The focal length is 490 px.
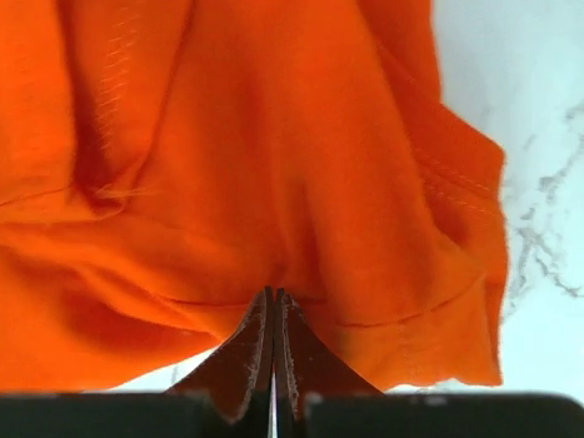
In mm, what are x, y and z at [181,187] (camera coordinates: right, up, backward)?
(-34, 10, -150)

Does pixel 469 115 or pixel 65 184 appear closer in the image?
pixel 65 184

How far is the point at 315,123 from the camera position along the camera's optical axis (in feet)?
0.465

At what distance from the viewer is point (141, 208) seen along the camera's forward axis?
0.151 meters

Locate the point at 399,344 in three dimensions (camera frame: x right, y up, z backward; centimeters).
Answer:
(3.3, -3.8, -14.9)

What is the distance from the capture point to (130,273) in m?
0.151

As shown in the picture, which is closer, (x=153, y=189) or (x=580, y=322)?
(x=153, y=189)

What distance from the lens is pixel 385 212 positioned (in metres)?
0.144

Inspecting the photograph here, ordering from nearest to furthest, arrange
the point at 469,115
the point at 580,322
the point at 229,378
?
the point at 229,378
the point at 469,115
the point at 580,322

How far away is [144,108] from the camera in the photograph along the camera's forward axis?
0.144 meters

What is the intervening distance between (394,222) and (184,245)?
0.213ft

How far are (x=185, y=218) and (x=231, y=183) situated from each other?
1.8 centimetres

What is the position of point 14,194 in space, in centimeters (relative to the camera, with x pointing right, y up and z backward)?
(-8.0, 0.7, -13.9)

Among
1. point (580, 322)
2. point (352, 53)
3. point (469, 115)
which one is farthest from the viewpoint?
point (580, 322)

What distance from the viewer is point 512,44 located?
0.160 metres

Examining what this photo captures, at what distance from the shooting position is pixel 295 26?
0.139 meters

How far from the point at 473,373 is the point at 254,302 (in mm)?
79

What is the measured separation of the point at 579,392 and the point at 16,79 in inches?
9.12

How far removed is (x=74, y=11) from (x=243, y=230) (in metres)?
0.078

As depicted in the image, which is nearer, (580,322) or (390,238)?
(390,238)

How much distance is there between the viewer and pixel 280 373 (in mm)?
88

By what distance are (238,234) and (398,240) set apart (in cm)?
4.9

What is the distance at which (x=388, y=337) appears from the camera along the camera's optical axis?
0.147 meters
